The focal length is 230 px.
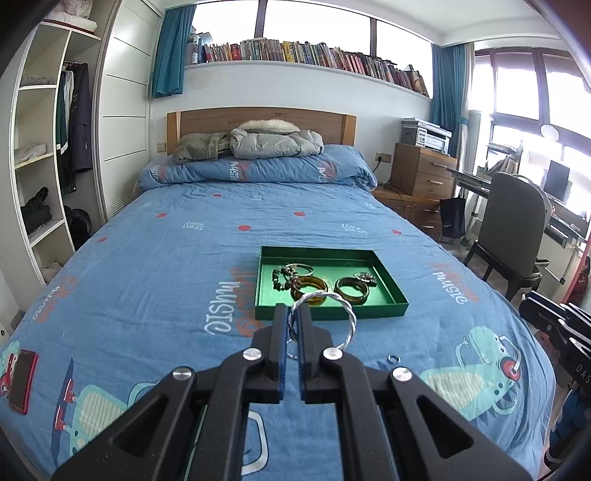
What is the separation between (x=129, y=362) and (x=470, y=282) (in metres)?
0.865

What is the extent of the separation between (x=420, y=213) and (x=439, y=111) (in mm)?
1127

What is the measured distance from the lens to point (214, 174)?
1.268 metres

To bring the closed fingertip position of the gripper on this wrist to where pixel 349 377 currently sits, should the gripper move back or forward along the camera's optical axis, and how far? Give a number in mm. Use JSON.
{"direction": "back", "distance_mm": 69}

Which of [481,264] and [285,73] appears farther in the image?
[481,264]

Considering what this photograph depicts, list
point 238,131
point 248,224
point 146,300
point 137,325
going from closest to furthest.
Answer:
point 137,325 → point 146,300 → point 248,224 → point 238,131

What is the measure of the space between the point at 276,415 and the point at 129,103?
1979 mm

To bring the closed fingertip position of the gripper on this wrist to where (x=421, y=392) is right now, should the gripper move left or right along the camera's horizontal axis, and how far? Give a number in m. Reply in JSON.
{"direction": "right", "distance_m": 0.038}

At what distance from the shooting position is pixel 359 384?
58 mm

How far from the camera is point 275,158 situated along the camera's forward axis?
1.330 metres

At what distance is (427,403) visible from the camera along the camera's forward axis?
0.046m

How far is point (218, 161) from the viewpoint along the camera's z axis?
1270mm

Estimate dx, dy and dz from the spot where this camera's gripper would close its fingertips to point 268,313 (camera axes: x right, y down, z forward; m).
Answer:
(-0.043, 0.078, 0.256)

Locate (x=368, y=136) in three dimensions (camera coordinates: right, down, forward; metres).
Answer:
(0.683, -1.018, 1.797)

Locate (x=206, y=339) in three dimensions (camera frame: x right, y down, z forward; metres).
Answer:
(-0.145, 0.152, 0.341)

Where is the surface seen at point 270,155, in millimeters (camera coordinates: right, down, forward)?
(-136, -571, 1307)

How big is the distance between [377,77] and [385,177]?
3.271ft

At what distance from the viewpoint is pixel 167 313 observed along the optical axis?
37.8 cm

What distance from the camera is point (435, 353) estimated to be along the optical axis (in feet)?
1.070

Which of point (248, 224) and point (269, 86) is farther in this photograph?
point (269, 86)

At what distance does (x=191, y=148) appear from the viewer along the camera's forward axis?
1.202 m

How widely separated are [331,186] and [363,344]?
1195 millimetres

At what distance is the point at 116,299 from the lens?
0.388 m

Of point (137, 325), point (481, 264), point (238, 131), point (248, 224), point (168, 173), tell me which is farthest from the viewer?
point (481, 264)

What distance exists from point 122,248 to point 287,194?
818 mm

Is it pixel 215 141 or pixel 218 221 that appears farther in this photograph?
pixel 215 141

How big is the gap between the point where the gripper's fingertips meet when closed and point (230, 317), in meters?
0.298
